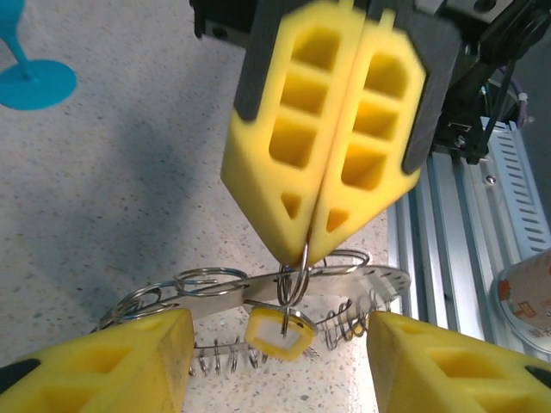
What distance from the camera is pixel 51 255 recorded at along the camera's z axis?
252mm

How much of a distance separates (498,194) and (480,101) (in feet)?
0.43

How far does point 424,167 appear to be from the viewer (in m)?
0.35

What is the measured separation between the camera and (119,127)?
323 mm

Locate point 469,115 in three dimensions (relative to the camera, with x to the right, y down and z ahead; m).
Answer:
(0.222, -0.103, 0.380)

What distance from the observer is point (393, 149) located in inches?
3.26

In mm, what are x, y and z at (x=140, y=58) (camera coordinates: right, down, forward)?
(-153, -167, 378)

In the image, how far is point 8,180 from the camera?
0.28m

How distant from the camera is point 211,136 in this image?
0.33 metres

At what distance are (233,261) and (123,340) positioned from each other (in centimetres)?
19.6

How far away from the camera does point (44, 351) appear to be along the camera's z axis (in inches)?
2.70

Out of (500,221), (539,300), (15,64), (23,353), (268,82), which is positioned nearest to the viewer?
(268,82)

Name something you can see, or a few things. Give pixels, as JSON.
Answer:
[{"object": "yellow-headed key", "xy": [280, 331]}]

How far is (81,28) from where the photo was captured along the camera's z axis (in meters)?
0.39

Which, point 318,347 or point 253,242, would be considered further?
point 253,242

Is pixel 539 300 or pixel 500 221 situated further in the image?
pixel 500 221

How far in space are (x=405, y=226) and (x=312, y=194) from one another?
0.837ft

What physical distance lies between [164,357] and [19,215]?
0.26 meters
